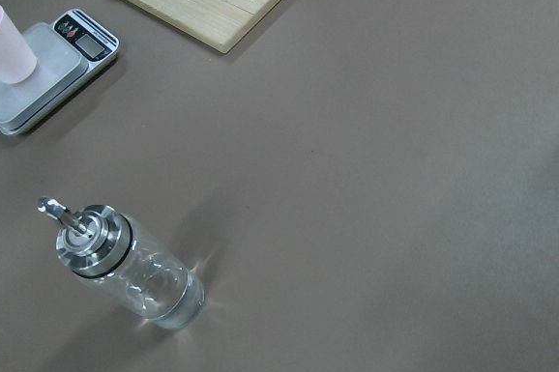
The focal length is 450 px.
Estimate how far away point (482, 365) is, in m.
0.362
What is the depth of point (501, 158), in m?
0.439
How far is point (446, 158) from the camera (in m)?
0.453
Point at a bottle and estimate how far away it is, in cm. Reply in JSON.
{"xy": [112, 254], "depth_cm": 31.0}
